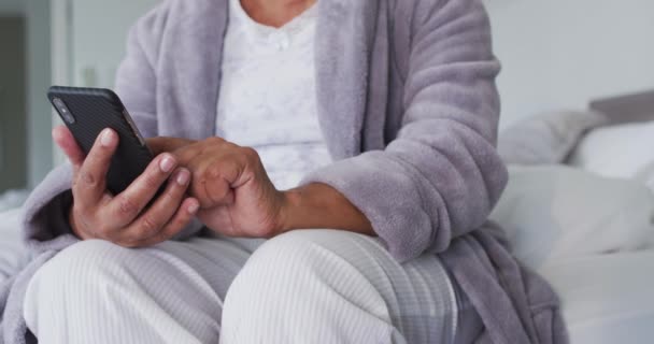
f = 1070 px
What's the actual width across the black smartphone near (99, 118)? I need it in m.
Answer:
0.062 meters.
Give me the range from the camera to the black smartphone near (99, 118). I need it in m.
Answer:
1.113 meters.
